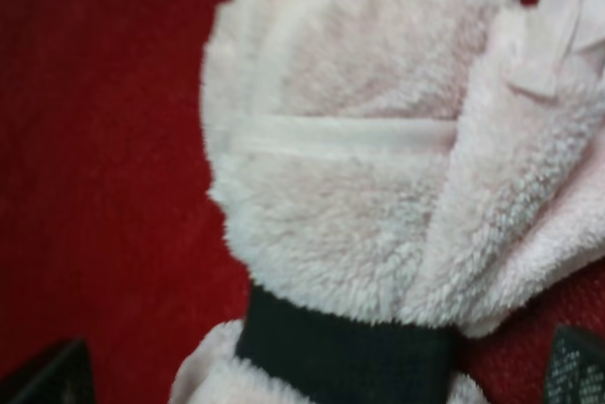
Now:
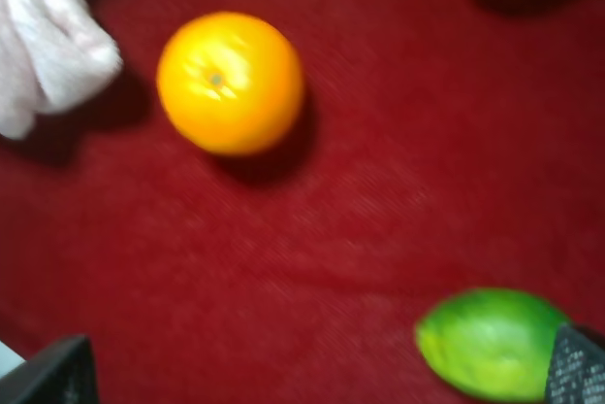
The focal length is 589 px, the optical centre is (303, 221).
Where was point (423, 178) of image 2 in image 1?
out of view
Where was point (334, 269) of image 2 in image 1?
out of view
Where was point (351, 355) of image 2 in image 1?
out of view
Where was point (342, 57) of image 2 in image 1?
out of view
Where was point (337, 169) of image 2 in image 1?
out of view
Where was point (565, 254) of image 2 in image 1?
out of view
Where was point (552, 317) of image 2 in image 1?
out of view
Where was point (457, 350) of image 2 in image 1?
out of view
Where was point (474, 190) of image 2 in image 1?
out of view
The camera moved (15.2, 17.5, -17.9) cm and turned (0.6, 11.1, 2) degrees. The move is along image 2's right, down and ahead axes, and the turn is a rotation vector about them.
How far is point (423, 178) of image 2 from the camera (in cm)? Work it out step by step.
Match in image 1: out of view, so can't triangulate
Estimated depth ≈ 35.8 cm
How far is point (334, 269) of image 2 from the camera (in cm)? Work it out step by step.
Match in image 1: out of view, so can't triangulate
Estimated depth ≈ 36.9 cm
